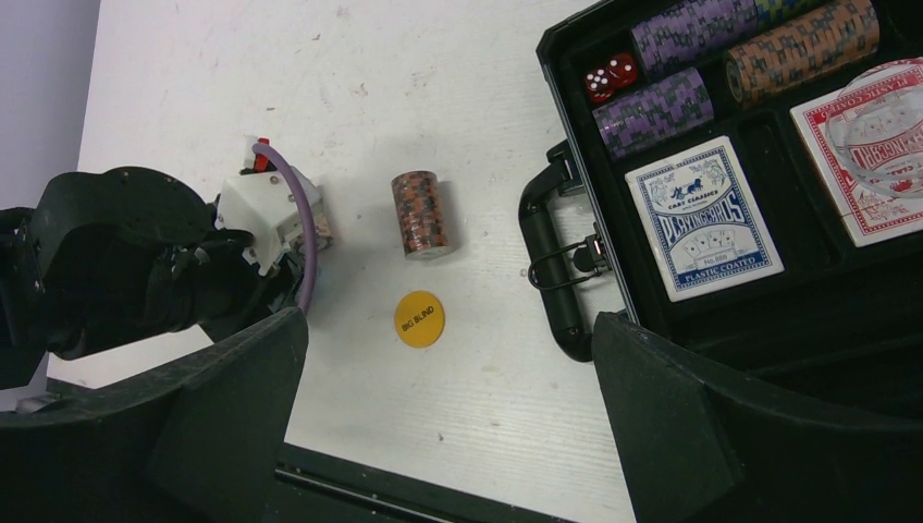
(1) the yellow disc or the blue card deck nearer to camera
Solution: the blue card deck
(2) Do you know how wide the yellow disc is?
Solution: 47 millimeters
